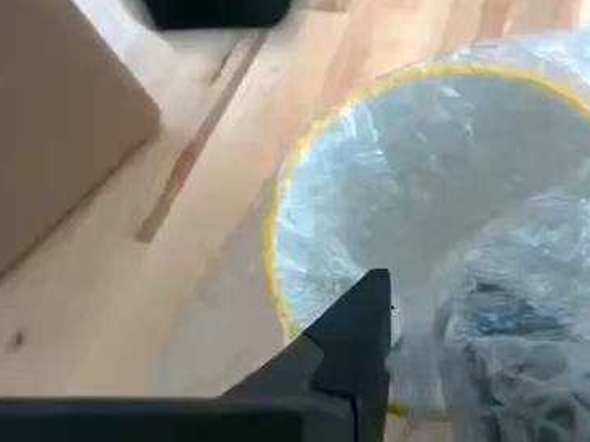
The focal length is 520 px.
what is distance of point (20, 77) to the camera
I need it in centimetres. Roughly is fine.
24 centimetres

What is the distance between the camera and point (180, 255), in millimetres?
252 millimetres

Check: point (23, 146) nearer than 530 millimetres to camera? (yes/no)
yes

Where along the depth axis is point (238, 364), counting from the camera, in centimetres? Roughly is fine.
22 centimetres

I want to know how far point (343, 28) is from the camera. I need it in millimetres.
289 millimetres

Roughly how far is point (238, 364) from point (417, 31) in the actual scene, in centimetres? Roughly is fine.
19 centimetres

